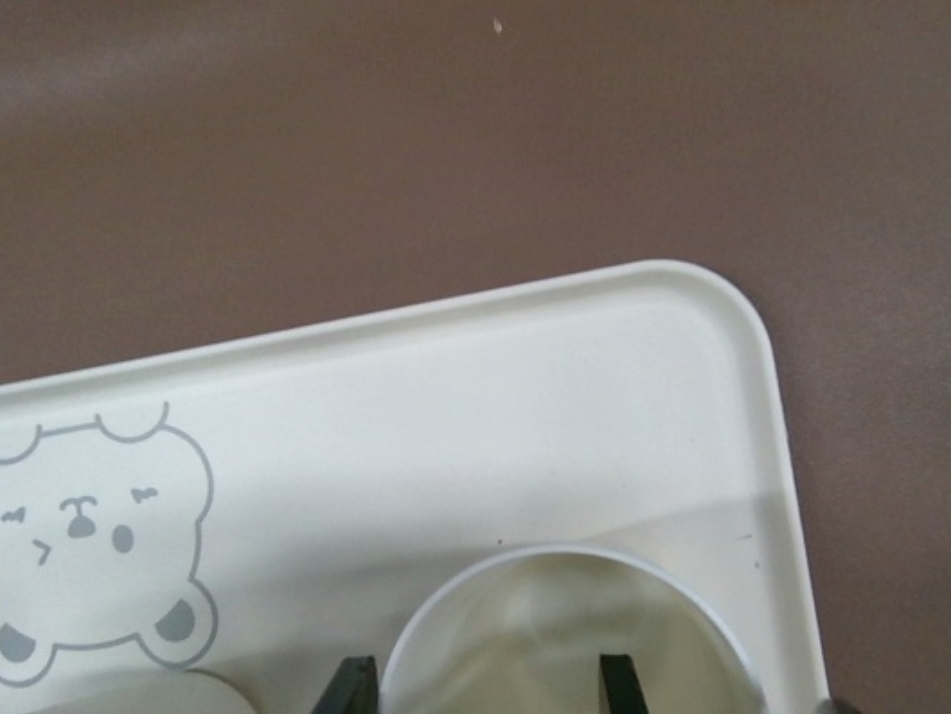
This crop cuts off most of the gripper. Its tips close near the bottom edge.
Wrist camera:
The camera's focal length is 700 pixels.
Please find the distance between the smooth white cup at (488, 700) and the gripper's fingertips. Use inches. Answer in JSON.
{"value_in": 1.0}
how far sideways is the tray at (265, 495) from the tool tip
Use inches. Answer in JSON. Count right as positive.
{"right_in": -3.1}
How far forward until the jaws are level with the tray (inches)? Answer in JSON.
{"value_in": 2.9}
